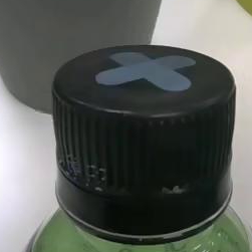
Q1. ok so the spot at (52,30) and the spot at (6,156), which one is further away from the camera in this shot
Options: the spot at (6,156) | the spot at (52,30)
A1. the spot at (6,156)

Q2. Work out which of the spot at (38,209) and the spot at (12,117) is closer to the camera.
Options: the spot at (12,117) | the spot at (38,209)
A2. the spot at (38,209)

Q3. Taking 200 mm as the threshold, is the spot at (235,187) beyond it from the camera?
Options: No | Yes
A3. Yes

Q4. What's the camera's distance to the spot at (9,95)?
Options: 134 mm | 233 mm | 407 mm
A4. 407 mm

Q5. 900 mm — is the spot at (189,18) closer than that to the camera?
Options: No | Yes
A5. Yes

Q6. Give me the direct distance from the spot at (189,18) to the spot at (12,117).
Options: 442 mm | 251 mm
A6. 251 mm

